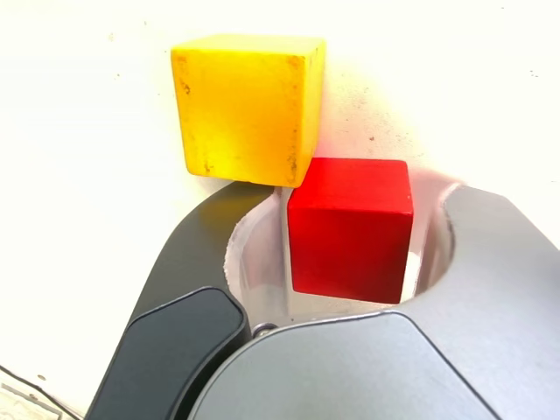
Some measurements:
1. Which edge should a side-to-side scan start from, left or right, if the red cube near column 351, row 212 is meant to come after the yellow cube near column 248, row 89? Format: JSON
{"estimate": "left"}
2. If the red cube near column 351, row 212 and the yellow cube near column 248, row 89 traded places, would the red cube near column 351, row 212 end up to the right or left of the yellow cube near column 248, row 89? Format: JSON
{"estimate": "left"}
3. If someone viewed this photo upside down, would the yellow cube near column 248, row 89 look lower than the red cube near column 351, row 212 to them? Format: JSON
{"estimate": "yes"}
